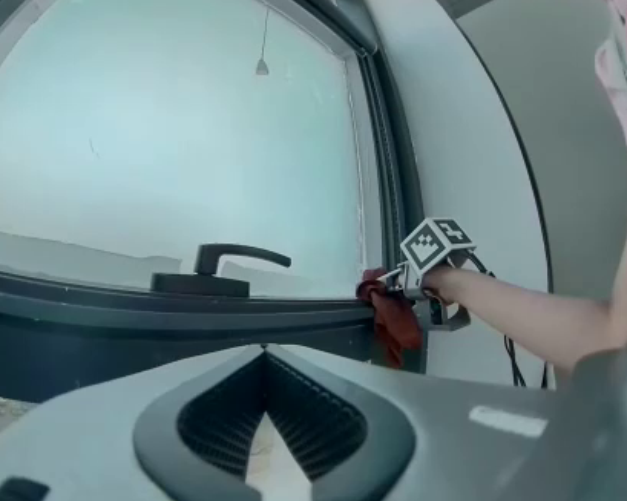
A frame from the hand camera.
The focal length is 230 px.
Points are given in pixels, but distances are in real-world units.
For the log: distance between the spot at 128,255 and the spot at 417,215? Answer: Straight line: 56.5 cm.
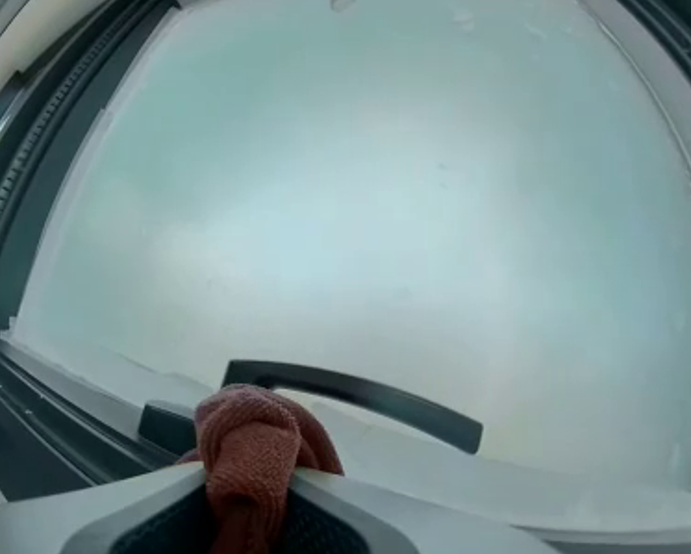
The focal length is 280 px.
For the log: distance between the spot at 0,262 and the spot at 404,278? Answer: Straight line: 46.3 cm.
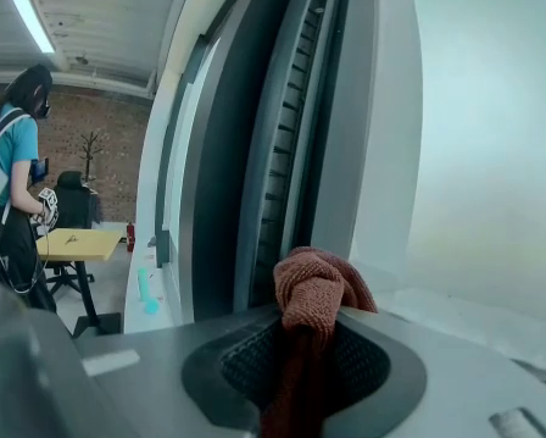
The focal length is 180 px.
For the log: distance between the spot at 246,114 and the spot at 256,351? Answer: Straight line: 14.2 cm.
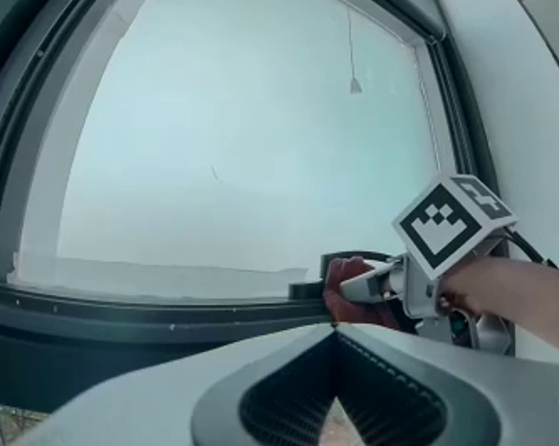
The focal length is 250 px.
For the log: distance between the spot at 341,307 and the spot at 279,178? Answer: Straight line: 20.3 cm.
